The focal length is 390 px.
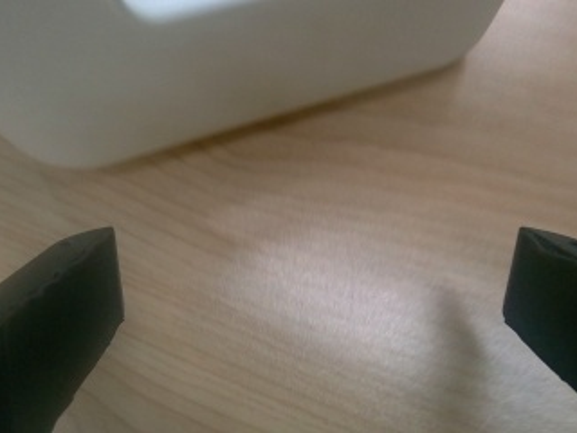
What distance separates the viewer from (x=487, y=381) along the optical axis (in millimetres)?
103

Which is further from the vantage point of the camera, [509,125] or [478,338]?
[509,125]

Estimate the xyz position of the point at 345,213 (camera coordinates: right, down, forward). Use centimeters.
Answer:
(1.8, -0.1, 12.5)

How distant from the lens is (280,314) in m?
0.112

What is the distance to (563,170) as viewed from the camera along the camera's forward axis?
0.430 ft

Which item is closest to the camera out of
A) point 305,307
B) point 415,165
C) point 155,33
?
point 155,33

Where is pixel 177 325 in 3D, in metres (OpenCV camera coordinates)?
(-0.032, 0.031, 0.111)

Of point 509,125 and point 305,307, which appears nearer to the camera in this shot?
point 305,307

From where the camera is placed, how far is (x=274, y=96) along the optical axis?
12.6 centimetres

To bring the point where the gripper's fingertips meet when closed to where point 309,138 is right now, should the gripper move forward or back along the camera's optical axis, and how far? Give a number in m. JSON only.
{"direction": "forward", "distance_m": 0.026}

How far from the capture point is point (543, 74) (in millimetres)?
150

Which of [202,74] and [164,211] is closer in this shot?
[202,74]

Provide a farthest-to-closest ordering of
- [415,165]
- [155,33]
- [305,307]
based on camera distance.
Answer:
[415,165] > [305,307] > [155,33]

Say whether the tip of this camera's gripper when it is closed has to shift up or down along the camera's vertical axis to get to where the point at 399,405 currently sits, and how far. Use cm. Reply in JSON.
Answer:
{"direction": "down", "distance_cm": 4.2}

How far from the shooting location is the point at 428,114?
0.142 m

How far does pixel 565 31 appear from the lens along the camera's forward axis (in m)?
0.160

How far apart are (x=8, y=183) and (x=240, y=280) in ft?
0.299

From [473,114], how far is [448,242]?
0.172 ft

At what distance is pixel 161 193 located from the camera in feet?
0.427

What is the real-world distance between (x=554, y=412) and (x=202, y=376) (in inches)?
3.56

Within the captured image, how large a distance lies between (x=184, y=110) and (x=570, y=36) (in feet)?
0.506

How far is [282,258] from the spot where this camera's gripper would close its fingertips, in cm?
1.2

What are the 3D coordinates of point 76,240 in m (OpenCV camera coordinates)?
(-0.043, 0.005, 0.077)

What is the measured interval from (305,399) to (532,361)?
0.061m

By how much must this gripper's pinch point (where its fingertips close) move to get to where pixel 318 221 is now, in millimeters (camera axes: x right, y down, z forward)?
(4, -5, 12)

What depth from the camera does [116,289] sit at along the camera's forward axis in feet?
0.266

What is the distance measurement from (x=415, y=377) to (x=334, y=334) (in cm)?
2.3
